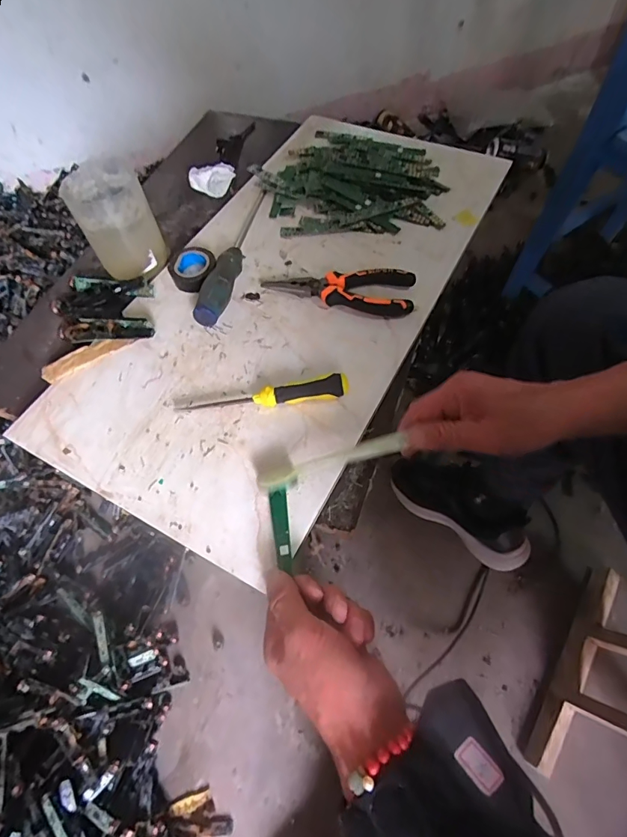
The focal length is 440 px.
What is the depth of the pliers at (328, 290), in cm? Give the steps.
Edge pixels: (261, 285), (414, 285)
Actual size across the view ≈ 16.4 cm
Apparent size = 414 - 261 = 153 px
Distance = focal length * actual size / apparent size = 440 * 16.4 / 153 = 47.2 cm
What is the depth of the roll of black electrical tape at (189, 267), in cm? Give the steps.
Edge pixels: (203, 248), (178, 289)
Actual size across the view ≈ 5.4 cm
Apparent size = sqrt((203 - 178)^2 + (289 - 248)^2) = 48 px
Distance = focal length * actual size / apparent size = 440 * 5.4 / 48 = 49.5 cm
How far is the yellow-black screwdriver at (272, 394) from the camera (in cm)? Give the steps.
Edge pixels: (175, 411), (348, 382)
Actual size across the view ≈ 16.1 cm
Apparent size = sqrt((348 - 175)^2 + (411 - 382)^2) = 175 px
Distance = focal length * actual size / apparent size = 440 * 16.1 / 175 = 40.5 cm
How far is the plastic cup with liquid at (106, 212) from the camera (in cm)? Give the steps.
Edge pixels: (86, 161), (155, 274)
Actual size across the view ≈ 14.7 cm
Apparent size = sqrt((155 - 86)^2 + (274 - 161)^2) = 132 px
Distance = focal length * actual size / apparent size = 440 * 14.7 / 132 = 49.0 cm
